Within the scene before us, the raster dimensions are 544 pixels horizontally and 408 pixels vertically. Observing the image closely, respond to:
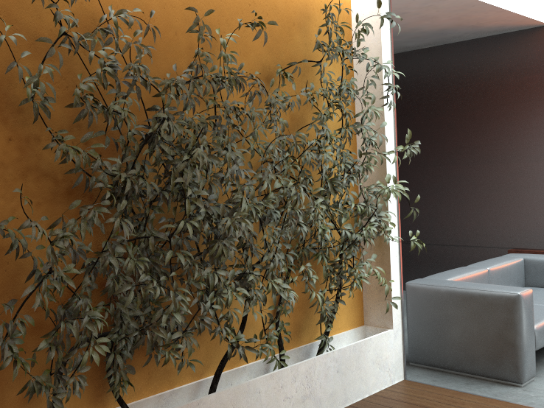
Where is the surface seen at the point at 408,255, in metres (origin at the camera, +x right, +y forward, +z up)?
(1.72, 8.32, -0.64)

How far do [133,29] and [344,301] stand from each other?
2.16m

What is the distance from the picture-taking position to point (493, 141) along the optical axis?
7.46m

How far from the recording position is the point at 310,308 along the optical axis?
14.6 ft

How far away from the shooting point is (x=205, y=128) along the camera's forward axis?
3.38 metres

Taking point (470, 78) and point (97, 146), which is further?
point (470, 78)

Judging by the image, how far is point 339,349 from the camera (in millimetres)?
4282

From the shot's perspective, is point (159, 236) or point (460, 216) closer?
point (159, 236)

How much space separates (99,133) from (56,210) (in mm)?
422

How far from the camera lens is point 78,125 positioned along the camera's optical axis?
10.4ft

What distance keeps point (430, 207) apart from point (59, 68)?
5968 millimetres

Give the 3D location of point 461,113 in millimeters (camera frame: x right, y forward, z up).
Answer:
(2213, 7688, 1056)

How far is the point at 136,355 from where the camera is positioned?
3.42m

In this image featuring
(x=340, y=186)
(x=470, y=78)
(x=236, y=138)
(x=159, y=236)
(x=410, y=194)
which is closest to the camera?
(x=159, y=236)

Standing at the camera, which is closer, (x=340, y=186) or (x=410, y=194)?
(x=340, y=186)

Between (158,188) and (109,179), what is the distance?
29 cm

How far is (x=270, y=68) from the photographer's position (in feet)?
13.7

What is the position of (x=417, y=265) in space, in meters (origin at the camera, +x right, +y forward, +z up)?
(1.81, 8.24, -0.76)

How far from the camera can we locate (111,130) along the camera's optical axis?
10.8ft

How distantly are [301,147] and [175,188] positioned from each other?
1.40 metres

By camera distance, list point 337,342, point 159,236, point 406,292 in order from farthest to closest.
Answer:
point 406,292
point 337,342
point 159,236

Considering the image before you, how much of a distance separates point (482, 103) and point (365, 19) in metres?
3.59

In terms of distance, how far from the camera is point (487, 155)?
24.7ft
